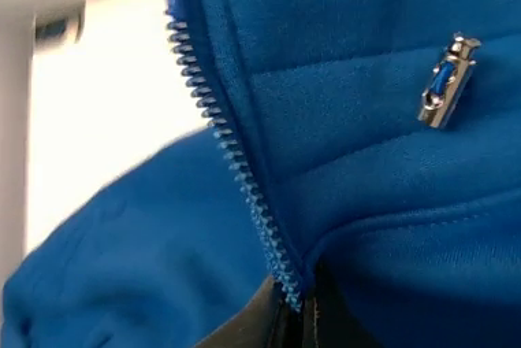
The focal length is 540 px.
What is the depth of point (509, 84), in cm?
18.7
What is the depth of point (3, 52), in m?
0.622
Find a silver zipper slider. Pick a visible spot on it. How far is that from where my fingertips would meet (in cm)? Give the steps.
Where the fingertips would meet: pixel (304, 276), depth ≈ 14.9 cm
Silver zipper slider: pixel (453, 71), depth ≈ 17.7 cm
Forward = object depth - fingertip depth = 17.7 - 14.9 = 2.8 cm
Right of the fingertips ≈ 4.8 cm
Down from the fingertips ≈ -6.4 cm
Total distance = √(forward² + right² + down²) = √(2.8² + 4.8² + (-6.4)²) = 8.5 cm
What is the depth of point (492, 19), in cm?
19.2
